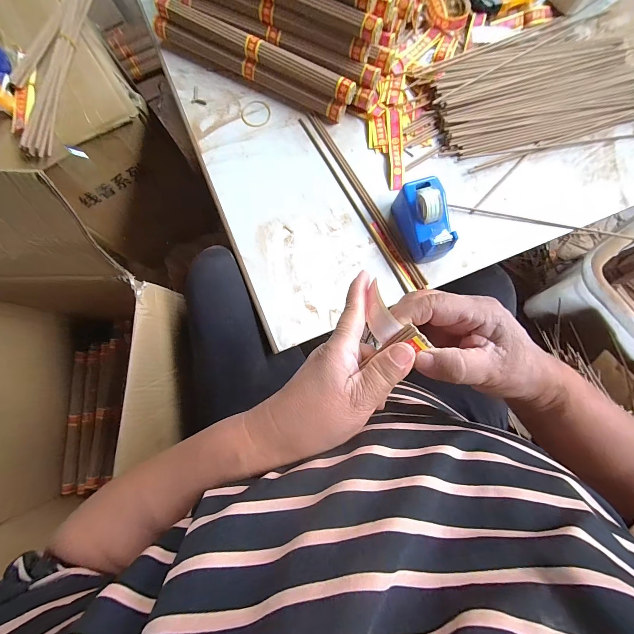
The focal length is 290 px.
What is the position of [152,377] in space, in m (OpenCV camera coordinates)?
(-0.236, 0.086, 0.423)

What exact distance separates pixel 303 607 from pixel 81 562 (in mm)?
169

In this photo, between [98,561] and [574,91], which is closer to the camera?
[98,561]

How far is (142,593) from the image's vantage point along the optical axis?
146 millimetres

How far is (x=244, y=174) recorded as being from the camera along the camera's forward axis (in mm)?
433

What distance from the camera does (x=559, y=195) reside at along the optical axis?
437 mm

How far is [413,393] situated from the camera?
371 millimetres

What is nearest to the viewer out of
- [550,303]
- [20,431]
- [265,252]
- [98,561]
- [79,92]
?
[98,561]

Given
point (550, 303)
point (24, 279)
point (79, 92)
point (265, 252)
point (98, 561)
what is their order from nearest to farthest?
1. point (98, 561)
2. point (265, 252)
3. point (79, 92)
4. point (24, 279)
5. point (550, 303)

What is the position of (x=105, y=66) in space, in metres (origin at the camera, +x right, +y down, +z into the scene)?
(-0.368, -0.435, 0.512)

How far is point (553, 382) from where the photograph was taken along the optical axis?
206mm

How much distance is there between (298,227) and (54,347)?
0.645 metres

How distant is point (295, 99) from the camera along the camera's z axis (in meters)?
0.453

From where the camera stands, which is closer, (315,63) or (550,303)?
(315,63)

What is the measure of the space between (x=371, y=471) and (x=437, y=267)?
1.068 ft

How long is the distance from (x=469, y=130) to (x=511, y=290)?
0.820 ft

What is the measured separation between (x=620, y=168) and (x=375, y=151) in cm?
36.9

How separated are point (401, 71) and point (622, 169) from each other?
362mm

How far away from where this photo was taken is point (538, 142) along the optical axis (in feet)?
1.449

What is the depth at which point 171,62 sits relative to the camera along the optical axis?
0.461 m

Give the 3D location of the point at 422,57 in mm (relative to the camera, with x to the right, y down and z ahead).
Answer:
(166, -408, 464)

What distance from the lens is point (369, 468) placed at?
165 mm
